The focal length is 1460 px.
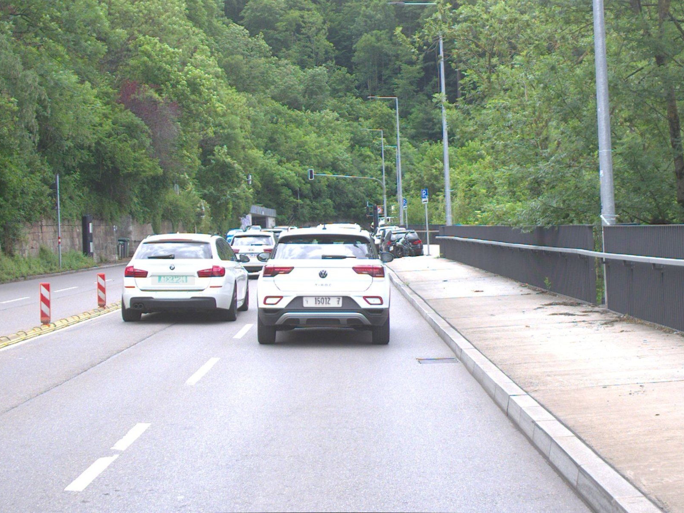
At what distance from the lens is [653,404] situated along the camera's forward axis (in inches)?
455

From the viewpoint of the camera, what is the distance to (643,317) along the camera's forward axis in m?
20.7

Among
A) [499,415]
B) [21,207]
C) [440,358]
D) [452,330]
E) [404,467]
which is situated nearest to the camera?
[404,467]

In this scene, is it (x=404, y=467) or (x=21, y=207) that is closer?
(x=404, y=467)

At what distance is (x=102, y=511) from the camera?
8.27m

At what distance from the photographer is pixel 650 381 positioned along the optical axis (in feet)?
43.4

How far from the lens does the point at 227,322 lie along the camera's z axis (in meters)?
23.9

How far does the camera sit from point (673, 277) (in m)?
18.7

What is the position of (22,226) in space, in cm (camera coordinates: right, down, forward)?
(-1121, -105, 5128)

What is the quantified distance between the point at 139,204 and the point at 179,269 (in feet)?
176

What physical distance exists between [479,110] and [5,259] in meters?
18.1

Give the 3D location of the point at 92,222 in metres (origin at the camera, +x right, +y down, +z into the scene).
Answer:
(-11.16, -1.51, 65.29)

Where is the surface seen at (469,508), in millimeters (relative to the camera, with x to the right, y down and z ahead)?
(746, 1463, 8571)

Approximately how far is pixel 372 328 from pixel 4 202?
30.4 m

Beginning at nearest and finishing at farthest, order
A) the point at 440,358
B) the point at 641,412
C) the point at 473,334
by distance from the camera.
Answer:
the point at 641,412, the point at 440,358, the point at 473,334

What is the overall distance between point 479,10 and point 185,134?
121 ft

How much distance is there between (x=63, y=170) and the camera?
55850 mm

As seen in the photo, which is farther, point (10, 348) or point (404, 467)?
point (10, 348)

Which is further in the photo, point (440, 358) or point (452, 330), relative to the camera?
point (452, 330)

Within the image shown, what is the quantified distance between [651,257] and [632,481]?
11.8 m

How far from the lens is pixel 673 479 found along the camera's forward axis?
8.34m

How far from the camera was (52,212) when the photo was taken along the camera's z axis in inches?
2122

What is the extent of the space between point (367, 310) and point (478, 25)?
1882 centimetres
